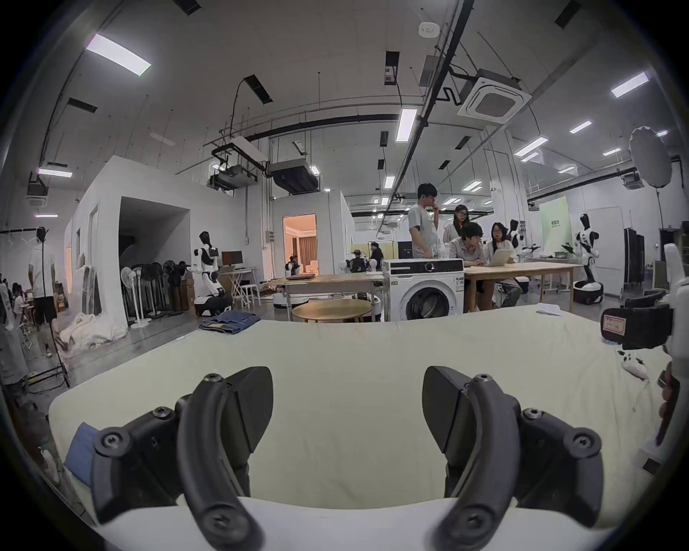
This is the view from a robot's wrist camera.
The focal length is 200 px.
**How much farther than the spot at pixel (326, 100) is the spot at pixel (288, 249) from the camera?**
approx. 289 cm

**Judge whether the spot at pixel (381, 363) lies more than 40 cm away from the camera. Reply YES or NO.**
YES

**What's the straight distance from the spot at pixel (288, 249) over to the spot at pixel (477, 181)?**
approx. 730 cm

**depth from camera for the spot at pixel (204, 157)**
approx. 453 cm

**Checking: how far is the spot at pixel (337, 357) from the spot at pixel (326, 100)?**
approx. 587 cm

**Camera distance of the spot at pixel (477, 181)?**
approx. 593 cm

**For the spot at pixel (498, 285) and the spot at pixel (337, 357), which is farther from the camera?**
the spot at pixel (498, 285)

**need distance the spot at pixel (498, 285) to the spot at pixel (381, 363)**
approx. 264 cm

